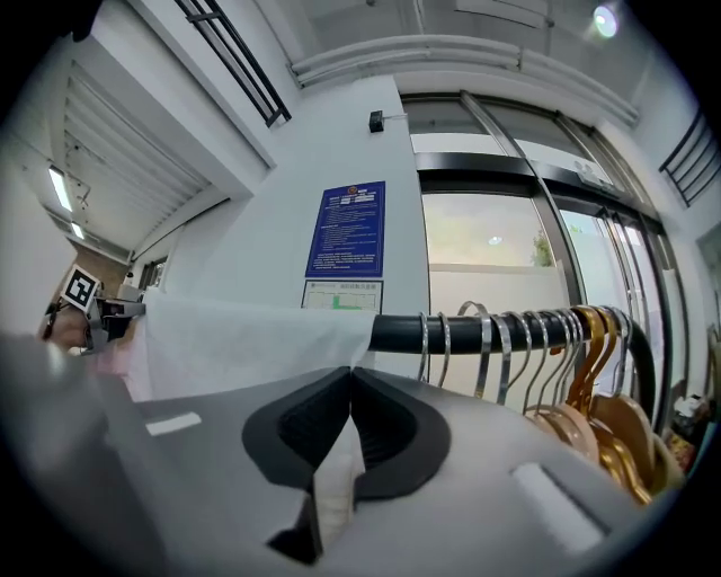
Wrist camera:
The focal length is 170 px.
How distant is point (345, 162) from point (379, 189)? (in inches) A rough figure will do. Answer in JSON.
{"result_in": 13}
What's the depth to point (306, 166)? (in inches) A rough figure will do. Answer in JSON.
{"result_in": 35}
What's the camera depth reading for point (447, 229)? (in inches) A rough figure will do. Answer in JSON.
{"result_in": 35}
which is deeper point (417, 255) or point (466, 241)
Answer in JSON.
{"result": "point (466, 241)"}
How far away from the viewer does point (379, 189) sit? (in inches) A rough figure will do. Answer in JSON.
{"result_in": 26}
